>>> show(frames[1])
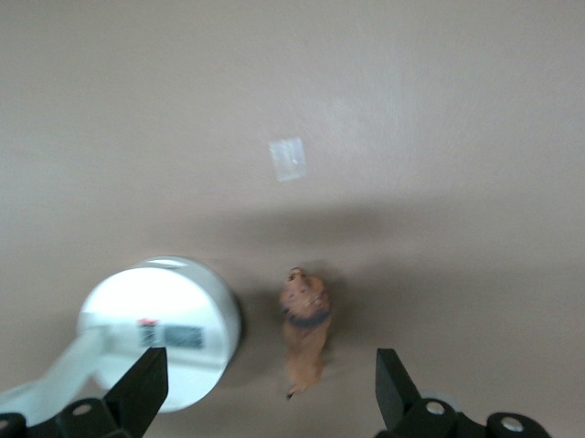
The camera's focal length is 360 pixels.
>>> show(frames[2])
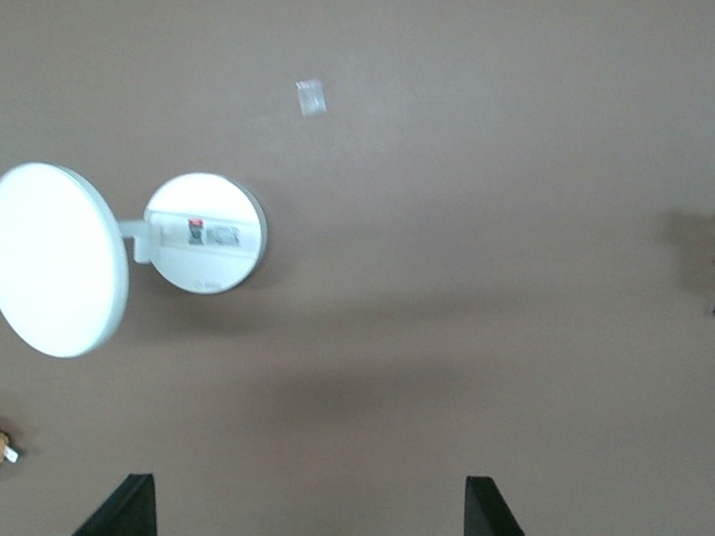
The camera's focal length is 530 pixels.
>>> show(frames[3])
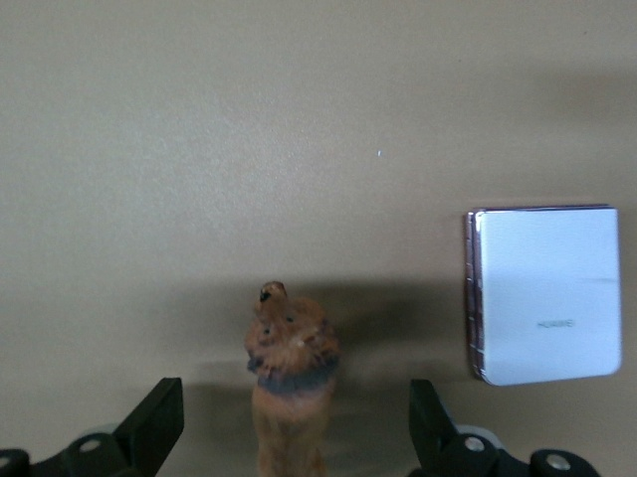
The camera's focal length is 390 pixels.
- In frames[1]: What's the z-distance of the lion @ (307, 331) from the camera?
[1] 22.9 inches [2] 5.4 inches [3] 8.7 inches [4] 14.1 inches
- 3
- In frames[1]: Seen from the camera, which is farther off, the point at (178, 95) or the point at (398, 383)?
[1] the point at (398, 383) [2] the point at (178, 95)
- 2
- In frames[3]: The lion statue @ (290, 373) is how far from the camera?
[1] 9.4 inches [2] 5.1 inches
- 2
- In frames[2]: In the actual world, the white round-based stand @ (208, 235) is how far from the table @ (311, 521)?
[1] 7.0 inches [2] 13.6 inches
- 2
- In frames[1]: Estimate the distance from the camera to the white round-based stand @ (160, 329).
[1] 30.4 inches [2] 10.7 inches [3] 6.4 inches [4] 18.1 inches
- 2
